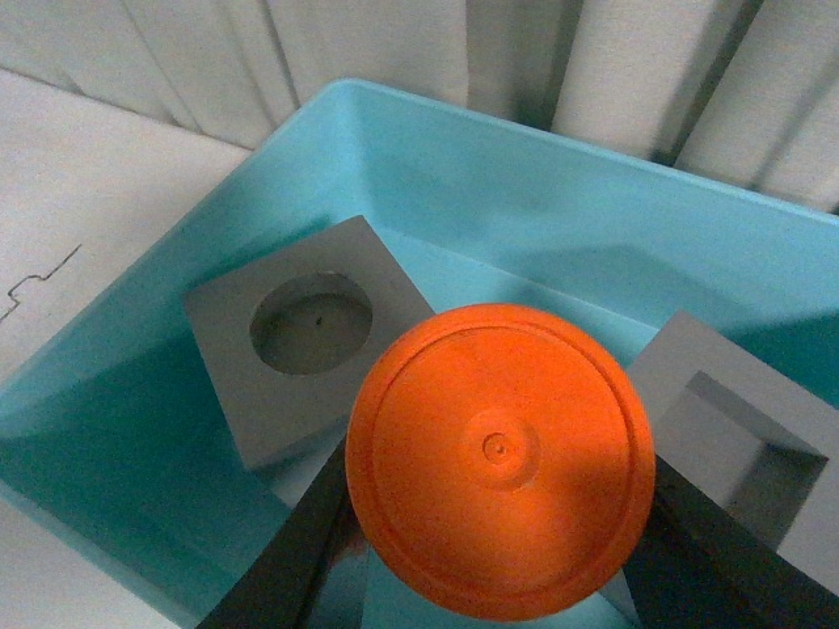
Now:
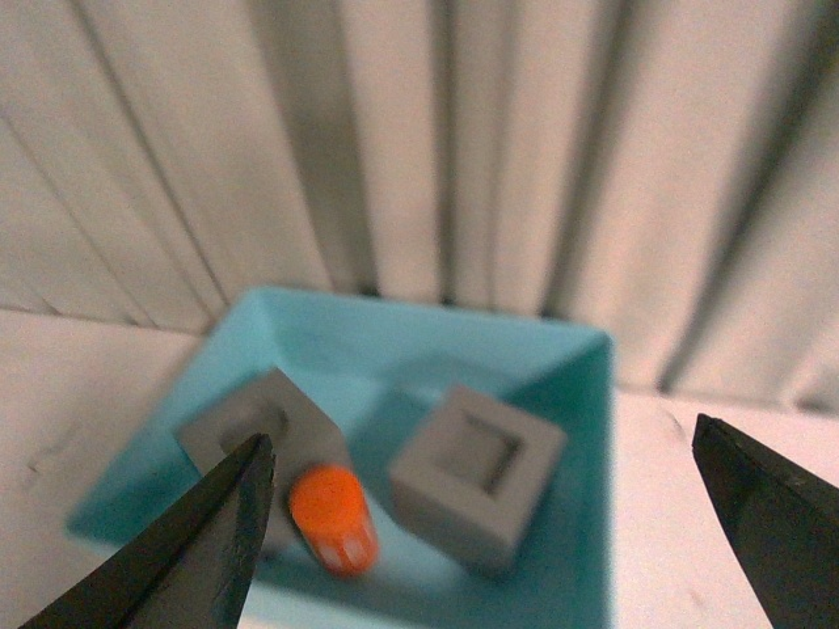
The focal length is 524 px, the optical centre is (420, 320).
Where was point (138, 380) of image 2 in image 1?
[166, 202]
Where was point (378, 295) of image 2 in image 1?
[547, 127]
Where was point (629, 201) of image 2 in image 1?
out of view
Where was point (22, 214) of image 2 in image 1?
out of view
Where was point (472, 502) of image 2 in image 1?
hidden
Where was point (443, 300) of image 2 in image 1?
[660, 154]
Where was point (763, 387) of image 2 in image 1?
out of view
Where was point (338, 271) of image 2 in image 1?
[485, 74]
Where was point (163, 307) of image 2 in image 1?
[210, 101]
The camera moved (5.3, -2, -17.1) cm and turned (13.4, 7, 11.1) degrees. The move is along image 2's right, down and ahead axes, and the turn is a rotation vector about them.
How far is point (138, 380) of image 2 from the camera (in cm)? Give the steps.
Match in image 1: (166, 202)
Lens distortion: small
Without the rotation = (166, 202) rotated by (-13.4, -7, -11.1) degrees = (79, 382)
Parallax in x = 79 - 138 = -59 px
Pixels from centre = 79 - 420 = -341 px
Depth = (focal length * move right - pixels from centre * move ahead) / parallax = (524 * 5.3 - (-341) * (-17.1)) / (-59) = (2777.2 - 5831.1) / (-59) = -3053.9 / (-59) = 51.8 cm
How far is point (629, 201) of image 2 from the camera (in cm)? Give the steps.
Match in image 1: out of view, so can't triangulate
Depth by eye ≈ 33.0 cm
